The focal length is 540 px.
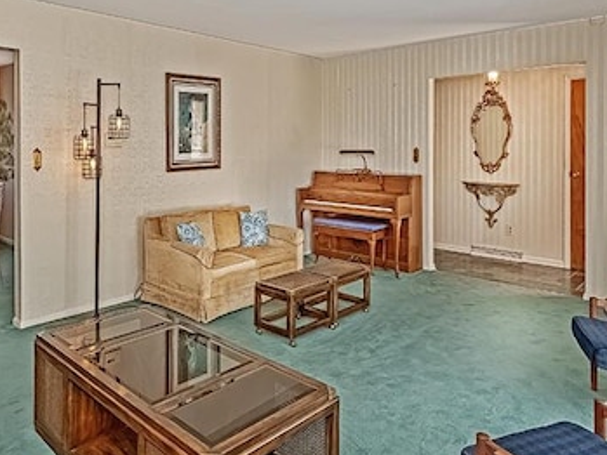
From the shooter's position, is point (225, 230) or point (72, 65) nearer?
point (72, 65)

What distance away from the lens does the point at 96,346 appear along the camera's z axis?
2.75 metres

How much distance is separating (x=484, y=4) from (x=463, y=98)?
307 centimetres

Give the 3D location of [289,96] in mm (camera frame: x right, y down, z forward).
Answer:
(-191, -1674, 6795)

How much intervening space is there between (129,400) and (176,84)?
3724mm

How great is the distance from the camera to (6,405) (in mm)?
2989

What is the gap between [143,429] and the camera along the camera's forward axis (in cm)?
204

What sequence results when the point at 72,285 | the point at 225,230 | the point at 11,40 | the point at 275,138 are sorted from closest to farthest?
the point at 11,40, the point at 72,285, the point at 225,230, the point at 275,138

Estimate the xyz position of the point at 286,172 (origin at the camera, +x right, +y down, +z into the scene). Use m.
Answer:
(-0.24, -0.71, 6.90)

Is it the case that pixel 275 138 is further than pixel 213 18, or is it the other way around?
pixel 275 138

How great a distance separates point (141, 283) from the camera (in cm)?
510

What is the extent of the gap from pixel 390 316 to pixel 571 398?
159 centimetres

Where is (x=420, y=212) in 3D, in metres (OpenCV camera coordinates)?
(1.30, -0.21, 6.60)

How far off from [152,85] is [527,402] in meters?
3.85

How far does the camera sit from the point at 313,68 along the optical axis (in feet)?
23.4

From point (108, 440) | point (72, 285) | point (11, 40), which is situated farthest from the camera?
point (72, 285)

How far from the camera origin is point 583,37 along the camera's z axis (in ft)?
17.7

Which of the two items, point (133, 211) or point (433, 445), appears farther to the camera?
point (133, 211)

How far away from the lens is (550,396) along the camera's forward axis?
3575 mm

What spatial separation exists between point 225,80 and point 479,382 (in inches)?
149

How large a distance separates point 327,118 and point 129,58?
127 inches

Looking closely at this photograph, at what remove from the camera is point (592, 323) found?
359cm

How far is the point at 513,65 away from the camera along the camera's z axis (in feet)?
18.9
